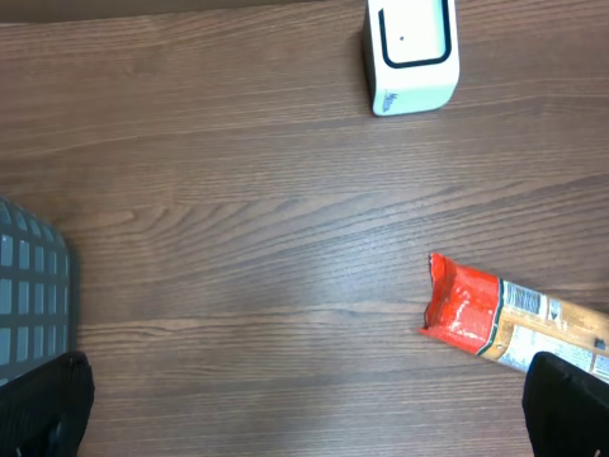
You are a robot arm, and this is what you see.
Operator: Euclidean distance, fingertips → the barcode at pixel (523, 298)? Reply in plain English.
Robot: approx 392 mm
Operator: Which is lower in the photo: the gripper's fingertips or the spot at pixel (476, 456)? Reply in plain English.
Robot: The spot at pixel (476, 456) is lower in the photo.
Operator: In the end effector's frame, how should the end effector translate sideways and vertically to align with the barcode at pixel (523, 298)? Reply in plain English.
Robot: You'd move 224 mm to the right and 173 mm down.
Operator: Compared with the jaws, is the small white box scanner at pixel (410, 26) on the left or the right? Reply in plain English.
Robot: Should be right.
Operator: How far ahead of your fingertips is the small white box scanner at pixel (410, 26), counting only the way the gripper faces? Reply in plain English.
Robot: 405 mm in the pointing direction.
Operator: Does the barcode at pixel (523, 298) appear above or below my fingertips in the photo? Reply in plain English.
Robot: The barcode at pixel (523, 298) appears above the fingertips in the photo.
